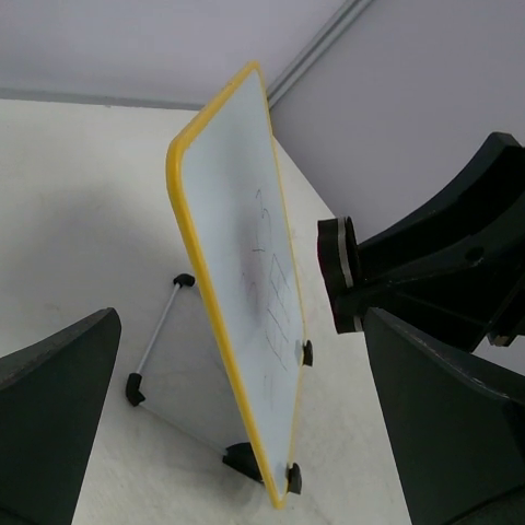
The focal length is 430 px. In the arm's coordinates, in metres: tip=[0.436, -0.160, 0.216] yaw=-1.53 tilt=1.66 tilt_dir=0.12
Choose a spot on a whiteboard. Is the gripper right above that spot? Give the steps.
Whiteboard: at (224, 185)
Where the gripper would land: (36, 484)
Error right in the image ~ 0.002 m
Error up in the image ~ 0.109 m
Image right, in the arm's axes = (cos(yaw), sin(yaw)) = (cos(-1.53), sin(-1.53)) = (0.041, -0.999)
Image up, in the arm's axes = (-sin(yaw), cos(yaw)) = (0.999, 0.041)
Move = error right * image right + error up * image up = 0.002 * (0.041, -0.999) + 0.109 * (0.999, 0.041) = (0.109, 0.002) m
New position = tip + move = (0.436, -0.160) + (0.109, 0.002) = (0.545, -0.158) m
Length of the move = sqrt(0.109**2 + 0.002**2) = 0.109 m
Lined up (within 0.02 m)? 0.109 >= 0.02, so no
